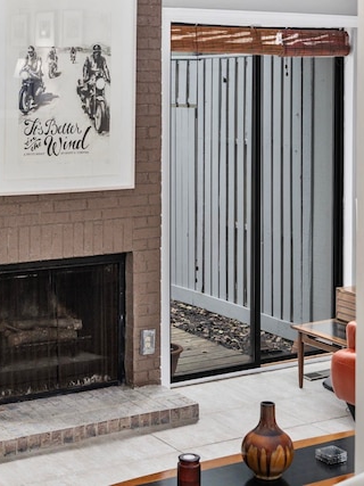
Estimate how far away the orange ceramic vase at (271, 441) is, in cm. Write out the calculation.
Edge pixels: (267, 400), (267, 481)
Real size ≈ 28.7 cm
Size in the image = 481 − 400 = 81 px
Focal length ≈ 1030 px
Depth = focal length × real size ÷ size in the image = 1030 × 28.7 ÷ 81 = 365.0 cm
